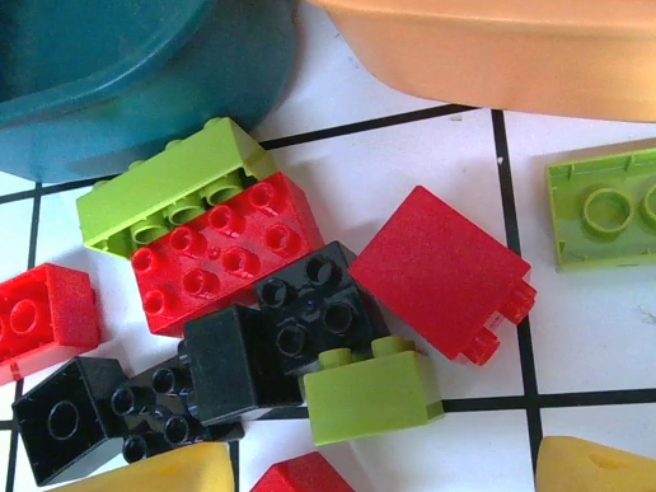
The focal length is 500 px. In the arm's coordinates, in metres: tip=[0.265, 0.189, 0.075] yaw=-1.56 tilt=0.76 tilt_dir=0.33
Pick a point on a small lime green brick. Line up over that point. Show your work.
Small lime green brick: pixel (380, 394)
Going straight down, the gripper lands at: (442, 444)
Offset right in the image ≈ -0.010 m
Offset up in the image ≈ 0.015 m
Image right, in the arm's axes = (cos(yaw), sin(yaw)) = (cos(-1.56), sin(-1.56)) = (0.011, -1.000)
Image up, in the arm's axes = (-sin(yaw), cos(yaw)) = (1.000, 0.011)
Move = offset right * image right + offset up * image up = -0.010 * (0.011, -1.000) + 0.015 * (1.000, 0.011) = (0.015, 0.010) m
Goal = tip + move = (0.265, 0.189) + (0.015, 0.010) = (0.280, 0.199) m
Length of the move = sqrt(0.015^2 + 0.010^2) = 0.018 m
Lined up before the move (within 0.02 m)? 0.018 < 0.02, so yes
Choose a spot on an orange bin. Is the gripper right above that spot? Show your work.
Orange bin: pixel (598, 45)
Going straight down, the gripper lands at: (442, 444)
Offset right in the image ≈ 0.048 m
Offset up in the image ≈ 0.086 m
Image right, in the arm's axes = (cos(yaw), sin(yaw)) = (cos(-1.56), sin(-1.56)) = (0.011, -1.000)
Image up, in the arm's axes = (-sin(yaw), cos(yaw)) = (1.000, 0.011)
Move = offset right * image right + offset up * image up = 0.048 * (0.011, -1.000) + 0.086 * (1.000, 0.011) = (0.087, -0.047) m
Goal = tip + move = (0.265, 0.189) + (0.087, -0.047) = (0.352, 0.142) m
Length of the move = sqrt(0.087^2 + (-0.047)^2) = 0.099 m
Lined up (within 0.02 m)? 0.099 >= 0.02, so no
